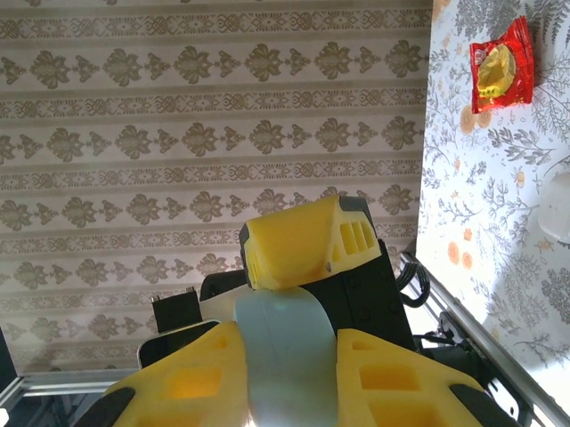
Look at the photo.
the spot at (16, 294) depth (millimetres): 791
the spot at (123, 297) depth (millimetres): 801
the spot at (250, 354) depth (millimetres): 85
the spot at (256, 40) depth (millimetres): 658
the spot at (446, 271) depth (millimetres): 570
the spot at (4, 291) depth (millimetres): 788
